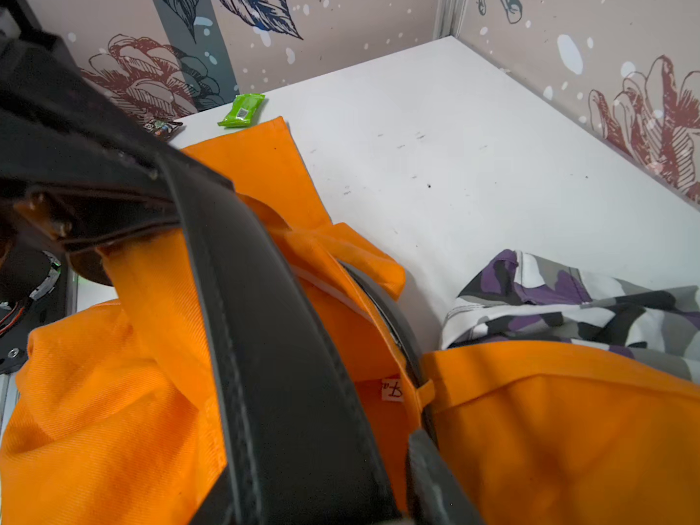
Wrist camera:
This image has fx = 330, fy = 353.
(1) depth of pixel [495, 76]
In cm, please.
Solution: 58.5 centimeters
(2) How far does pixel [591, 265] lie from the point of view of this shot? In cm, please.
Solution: 37.3 centimeters
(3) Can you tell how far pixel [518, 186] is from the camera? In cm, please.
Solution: 44.1 centimeters
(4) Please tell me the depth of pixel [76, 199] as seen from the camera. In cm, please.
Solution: 12.8 centimeters
